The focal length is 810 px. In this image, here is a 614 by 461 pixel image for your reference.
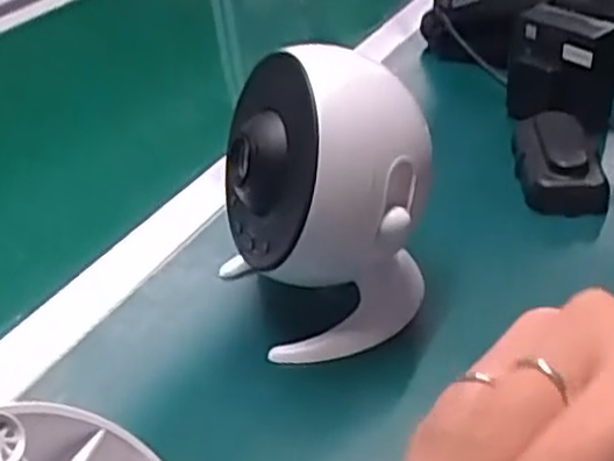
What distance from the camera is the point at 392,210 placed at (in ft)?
1.24

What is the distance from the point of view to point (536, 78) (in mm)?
605

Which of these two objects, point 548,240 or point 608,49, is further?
point 608,49

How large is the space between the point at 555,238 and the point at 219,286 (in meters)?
0.21

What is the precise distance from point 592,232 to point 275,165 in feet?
0.76

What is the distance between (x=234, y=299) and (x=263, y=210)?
0.277ft

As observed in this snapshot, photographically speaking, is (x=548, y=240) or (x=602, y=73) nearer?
(x=548, y=240)

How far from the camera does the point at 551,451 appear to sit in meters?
0.17

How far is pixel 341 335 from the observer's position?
413 millimetres

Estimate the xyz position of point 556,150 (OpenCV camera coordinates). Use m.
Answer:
(0.160, -0.050, 0.526)

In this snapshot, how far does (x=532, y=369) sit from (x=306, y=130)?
205 millimetres

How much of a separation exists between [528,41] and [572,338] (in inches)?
18.14

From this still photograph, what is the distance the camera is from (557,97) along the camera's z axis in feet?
1.99

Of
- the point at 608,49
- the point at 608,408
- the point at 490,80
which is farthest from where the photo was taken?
the point at 490,80

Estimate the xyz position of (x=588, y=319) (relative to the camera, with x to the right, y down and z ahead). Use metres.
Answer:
(0.069, 0.022, 0.195)

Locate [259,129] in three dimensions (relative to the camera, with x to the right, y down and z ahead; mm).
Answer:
(-22, -47, 396)

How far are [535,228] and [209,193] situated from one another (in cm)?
20.8

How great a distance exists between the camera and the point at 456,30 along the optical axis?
28.74 inches

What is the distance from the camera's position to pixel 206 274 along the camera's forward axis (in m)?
0.48

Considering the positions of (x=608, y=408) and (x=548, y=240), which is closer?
(x=608, y=408)

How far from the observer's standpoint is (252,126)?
1.301ft

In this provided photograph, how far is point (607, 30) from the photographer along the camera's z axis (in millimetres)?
583

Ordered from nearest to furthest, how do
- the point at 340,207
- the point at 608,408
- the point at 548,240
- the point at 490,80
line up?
the point at 608,408 < the point at 340,207 < the point at 548,240 < the point at 490,80
